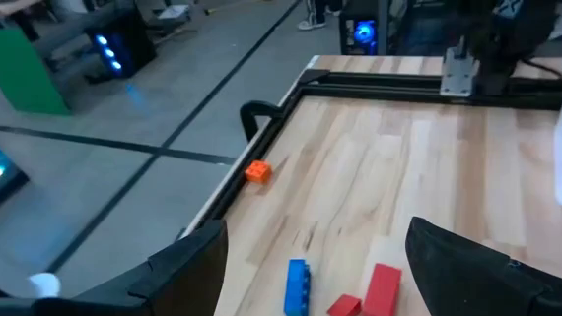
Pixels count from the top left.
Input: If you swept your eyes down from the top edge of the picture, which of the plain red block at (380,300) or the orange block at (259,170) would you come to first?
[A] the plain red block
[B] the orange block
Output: [B] the orange block
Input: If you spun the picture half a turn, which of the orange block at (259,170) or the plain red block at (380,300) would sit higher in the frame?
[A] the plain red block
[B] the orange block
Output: [A] the plain red block
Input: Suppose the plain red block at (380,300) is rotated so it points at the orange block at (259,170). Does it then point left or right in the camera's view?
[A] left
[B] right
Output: [A] left
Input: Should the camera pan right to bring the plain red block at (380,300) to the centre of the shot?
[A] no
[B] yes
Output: [B] yes
